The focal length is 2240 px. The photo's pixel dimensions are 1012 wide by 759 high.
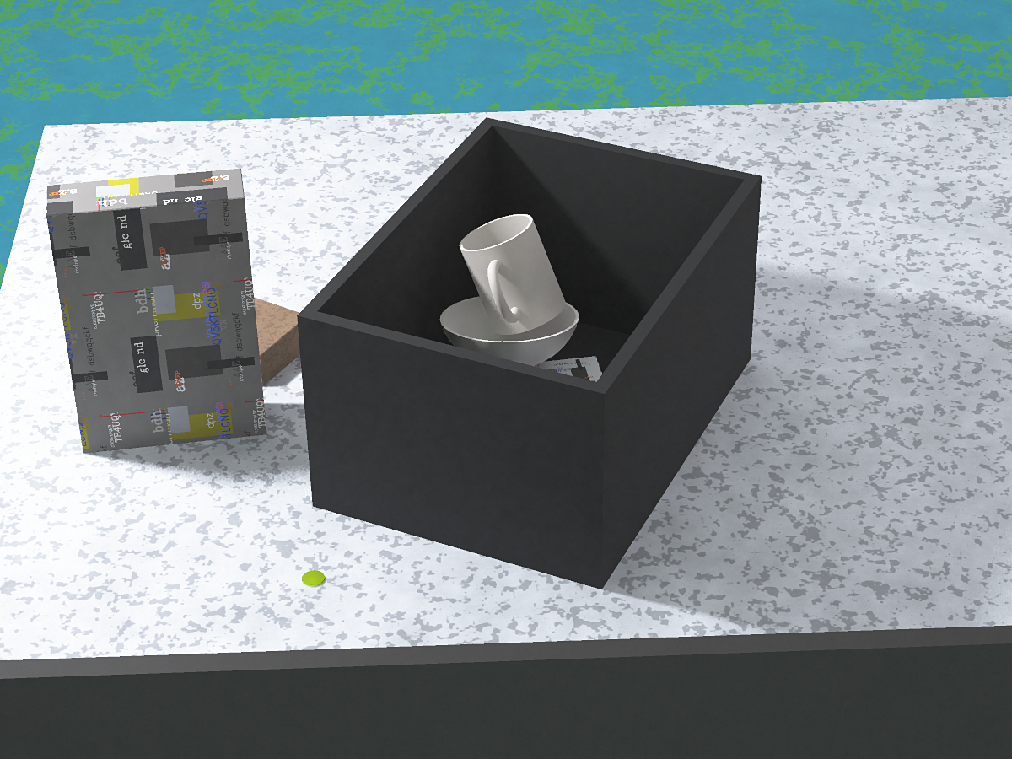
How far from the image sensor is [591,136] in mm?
2723

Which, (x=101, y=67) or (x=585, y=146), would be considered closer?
(x=585, y=146)

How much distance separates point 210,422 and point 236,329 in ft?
0.369

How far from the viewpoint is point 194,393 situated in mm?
2196

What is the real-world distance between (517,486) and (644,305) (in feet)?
1.283

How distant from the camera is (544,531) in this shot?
203.2cm

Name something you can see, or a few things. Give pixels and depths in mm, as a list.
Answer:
- box (158, 309): 2134 mm

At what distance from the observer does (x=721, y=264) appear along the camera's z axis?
2.149m

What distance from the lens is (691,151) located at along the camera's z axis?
8.823 feet

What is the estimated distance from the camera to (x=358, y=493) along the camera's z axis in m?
2.108

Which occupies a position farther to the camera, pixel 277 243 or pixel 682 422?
pixel 277 243

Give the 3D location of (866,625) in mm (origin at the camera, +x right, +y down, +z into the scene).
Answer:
(321, 219, 1996)

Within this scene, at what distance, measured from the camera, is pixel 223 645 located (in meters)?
1.986

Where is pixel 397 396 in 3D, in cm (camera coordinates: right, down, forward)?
(-9.8, 1.6, 201.9)

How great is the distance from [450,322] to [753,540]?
0.375 meters

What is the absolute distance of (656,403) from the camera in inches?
81.11

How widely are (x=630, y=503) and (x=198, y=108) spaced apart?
7.406 feet

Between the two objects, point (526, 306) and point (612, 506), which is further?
point (526, 306)
